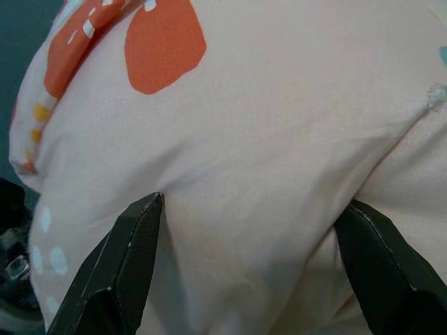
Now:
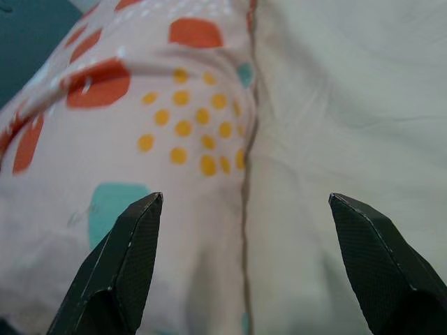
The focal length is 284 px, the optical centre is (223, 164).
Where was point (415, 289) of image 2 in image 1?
on the gripper
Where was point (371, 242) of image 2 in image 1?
on the gripper
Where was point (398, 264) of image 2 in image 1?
on the gripper
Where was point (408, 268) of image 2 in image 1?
on the gripper
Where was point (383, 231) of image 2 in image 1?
on the gripper
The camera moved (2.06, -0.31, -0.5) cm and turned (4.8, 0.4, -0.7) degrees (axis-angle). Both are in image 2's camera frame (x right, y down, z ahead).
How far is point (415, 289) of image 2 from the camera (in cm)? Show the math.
Same point in image 1: it moves with the camera, so can't triangulate
Estimated depth ~ 6.5 cm
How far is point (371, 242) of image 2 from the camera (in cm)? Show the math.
Same point in image 1: it moves with the camera, so can't triangulate
Estimated depth ~ 8.3 cm
